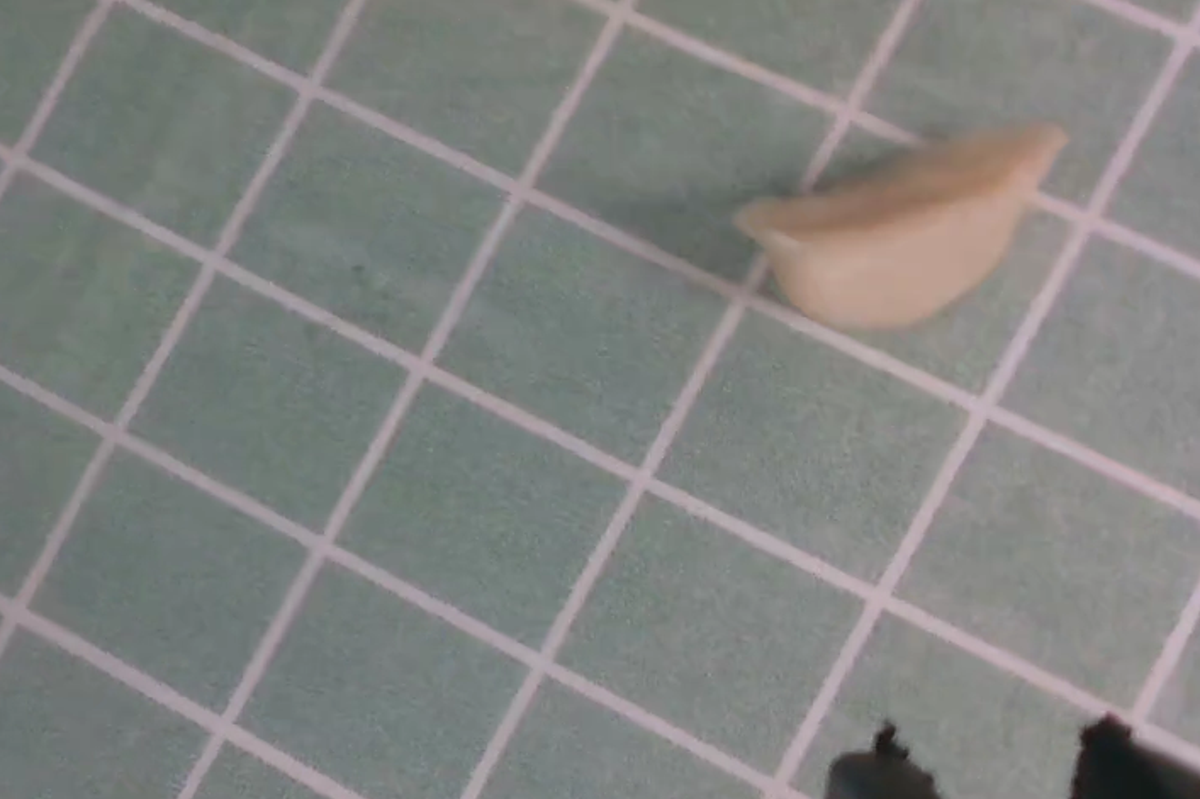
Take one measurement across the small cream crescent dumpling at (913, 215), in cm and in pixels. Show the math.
Real size ≈ 3.0 cm
Opposite edges: (895, 161), (943, 306)
Apparent size = √((943 - 895)² + (306 - 161)²) = 153 px
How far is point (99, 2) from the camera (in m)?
0.323
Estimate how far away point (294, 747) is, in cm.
29.8
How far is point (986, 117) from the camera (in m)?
0.292
